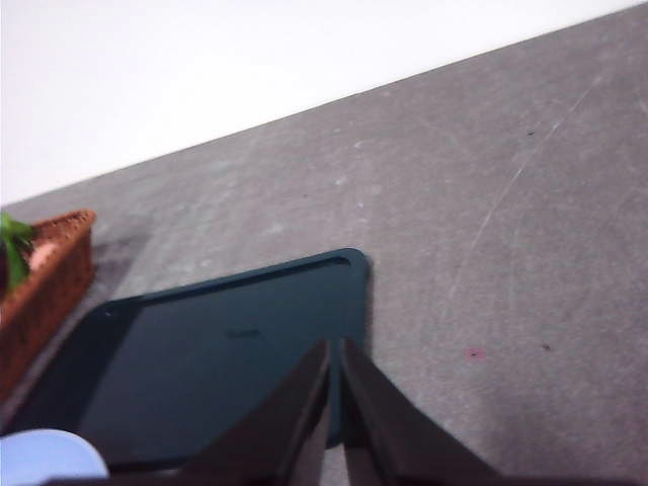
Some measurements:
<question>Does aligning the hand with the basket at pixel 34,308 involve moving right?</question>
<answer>no</answer>
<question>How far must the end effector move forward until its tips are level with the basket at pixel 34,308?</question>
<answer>236 mm</answer>
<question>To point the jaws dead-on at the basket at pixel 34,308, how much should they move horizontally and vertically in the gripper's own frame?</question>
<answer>left 250 mm and down 120 mm</answer>
